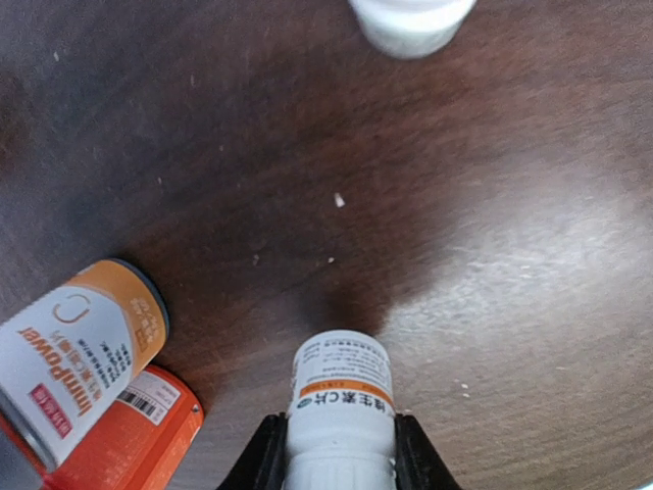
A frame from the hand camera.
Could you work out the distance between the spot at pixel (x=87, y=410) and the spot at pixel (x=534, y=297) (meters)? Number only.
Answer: 0.167
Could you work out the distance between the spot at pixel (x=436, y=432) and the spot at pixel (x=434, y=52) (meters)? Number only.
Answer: 0.159
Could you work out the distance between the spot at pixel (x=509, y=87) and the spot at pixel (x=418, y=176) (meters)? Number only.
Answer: 0.042
